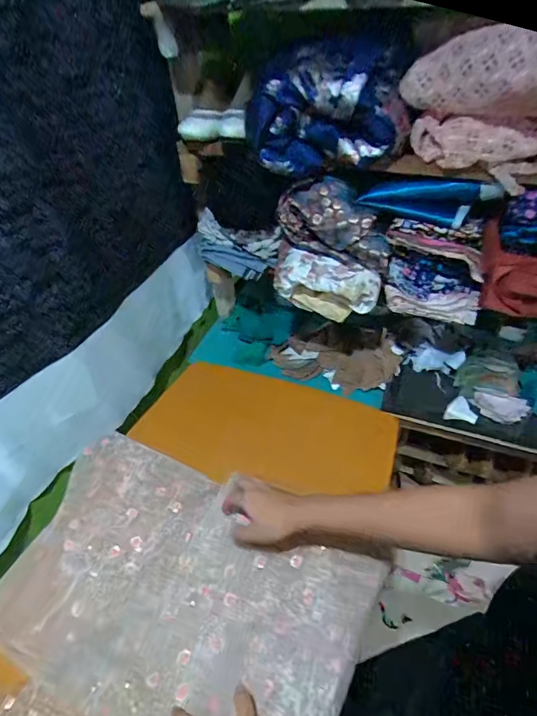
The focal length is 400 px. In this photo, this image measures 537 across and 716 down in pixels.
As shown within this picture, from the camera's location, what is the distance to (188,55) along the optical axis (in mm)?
748

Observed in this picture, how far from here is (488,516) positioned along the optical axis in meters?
0.368

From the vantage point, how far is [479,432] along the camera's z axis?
86.4 cm

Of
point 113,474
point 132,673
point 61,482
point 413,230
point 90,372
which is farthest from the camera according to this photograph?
point 90,372

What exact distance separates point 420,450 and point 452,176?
0.705 m

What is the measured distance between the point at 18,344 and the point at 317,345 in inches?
26.57

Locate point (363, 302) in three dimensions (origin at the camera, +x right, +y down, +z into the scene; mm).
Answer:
(188, -110, 784)

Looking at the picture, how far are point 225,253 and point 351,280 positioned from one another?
31.4cm

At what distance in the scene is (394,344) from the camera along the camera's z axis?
3.373 ft

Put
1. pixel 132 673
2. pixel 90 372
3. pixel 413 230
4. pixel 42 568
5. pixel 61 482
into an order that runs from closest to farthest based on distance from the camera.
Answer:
1. pixel 132 673
2. pixel 42 568
3. pixel 413 230
4. pixel 61 482
5. pixel 90 372

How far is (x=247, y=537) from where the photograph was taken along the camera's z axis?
20.42 inches

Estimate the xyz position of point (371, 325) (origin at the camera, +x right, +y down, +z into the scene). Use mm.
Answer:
(277, -89, 1066)

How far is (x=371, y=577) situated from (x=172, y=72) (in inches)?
36.69

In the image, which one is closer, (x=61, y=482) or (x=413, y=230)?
(x=413, y=230)

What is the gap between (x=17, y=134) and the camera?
585 millimetres

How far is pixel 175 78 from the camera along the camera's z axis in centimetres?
77.7

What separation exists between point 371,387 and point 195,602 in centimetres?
60.3

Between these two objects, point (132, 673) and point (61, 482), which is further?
point (61, 482)

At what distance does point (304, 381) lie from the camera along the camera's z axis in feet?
3.215

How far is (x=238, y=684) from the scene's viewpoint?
0.445 m

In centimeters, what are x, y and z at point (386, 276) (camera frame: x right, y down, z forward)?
(23.0, -15.9, 77.3)

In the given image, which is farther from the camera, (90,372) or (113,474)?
(90,372)

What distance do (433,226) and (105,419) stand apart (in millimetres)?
811
